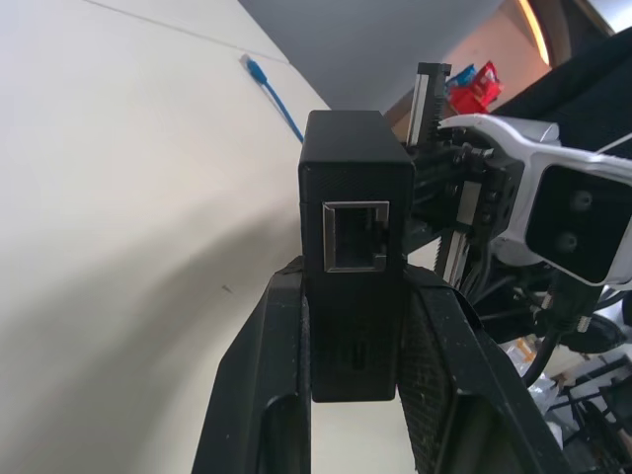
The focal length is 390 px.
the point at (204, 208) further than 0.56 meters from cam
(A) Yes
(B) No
(B) No
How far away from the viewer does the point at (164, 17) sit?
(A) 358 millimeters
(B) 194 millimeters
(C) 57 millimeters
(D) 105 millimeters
(A) 358 millimeters
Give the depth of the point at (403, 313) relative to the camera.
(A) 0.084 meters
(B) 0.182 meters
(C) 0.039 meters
(A) 0.084 meters
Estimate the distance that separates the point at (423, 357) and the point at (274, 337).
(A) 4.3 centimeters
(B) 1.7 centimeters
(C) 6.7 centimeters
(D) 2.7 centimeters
(D) 2.7 centimeters
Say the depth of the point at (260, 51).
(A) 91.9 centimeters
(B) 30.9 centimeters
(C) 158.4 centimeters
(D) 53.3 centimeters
(D) 53.3 centimeters
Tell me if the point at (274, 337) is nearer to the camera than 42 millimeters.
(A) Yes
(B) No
(B) No
